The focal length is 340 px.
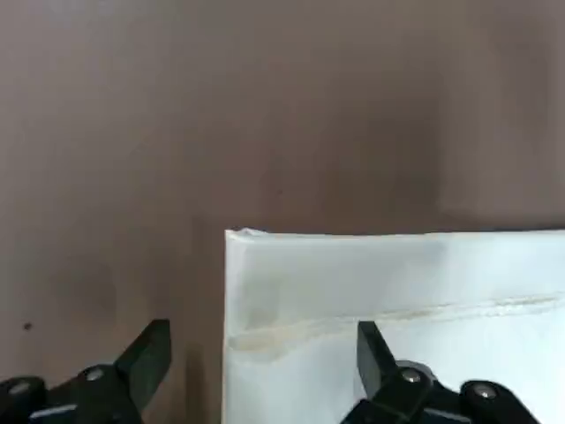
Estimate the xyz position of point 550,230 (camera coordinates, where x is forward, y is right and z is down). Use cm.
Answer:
(23.7, 18.6, 1.0)

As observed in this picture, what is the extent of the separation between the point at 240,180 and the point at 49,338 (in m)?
0.12

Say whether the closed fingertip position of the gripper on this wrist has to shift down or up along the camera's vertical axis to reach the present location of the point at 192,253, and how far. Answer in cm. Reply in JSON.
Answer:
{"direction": "up", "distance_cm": 3.1}

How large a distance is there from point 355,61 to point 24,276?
0.21 m

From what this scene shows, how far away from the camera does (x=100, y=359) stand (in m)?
0.17

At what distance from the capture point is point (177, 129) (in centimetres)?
17.9

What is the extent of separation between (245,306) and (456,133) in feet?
0.56

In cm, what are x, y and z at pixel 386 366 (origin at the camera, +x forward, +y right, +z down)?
(10.7, 3.2, 4.7)

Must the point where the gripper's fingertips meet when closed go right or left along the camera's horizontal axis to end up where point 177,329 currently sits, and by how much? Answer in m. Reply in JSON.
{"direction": "left", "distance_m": 0.047}

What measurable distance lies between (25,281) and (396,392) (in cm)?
17.0

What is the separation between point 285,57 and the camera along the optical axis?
7.64 inches

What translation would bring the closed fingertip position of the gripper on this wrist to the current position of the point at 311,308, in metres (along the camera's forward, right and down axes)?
(0.033, 0.023, 0.000)

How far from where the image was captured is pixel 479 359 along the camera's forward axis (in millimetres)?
213

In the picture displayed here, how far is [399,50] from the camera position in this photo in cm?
21.1

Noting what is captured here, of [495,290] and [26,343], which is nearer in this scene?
[26,343]

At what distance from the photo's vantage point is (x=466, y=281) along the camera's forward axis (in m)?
0.21

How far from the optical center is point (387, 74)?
0.21 meters

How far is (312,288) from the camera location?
18.8 centimetres

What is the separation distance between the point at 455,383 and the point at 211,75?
229 millimetres

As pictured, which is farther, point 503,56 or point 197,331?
point 503,56

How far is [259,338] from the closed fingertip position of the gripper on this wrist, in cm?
2.9

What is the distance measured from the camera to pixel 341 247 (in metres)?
0.19

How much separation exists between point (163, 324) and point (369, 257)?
0.12 meters

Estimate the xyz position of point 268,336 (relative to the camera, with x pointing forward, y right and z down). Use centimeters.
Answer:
(18.2, -0.8, 6.4)

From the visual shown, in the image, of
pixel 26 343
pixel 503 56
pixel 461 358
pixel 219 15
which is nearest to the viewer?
pixel 26 343

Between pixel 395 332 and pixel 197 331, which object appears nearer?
pixel 197 331

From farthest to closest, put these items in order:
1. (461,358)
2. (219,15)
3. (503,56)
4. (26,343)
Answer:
(503,56) → (461,358) → (219,15) → (26,343)
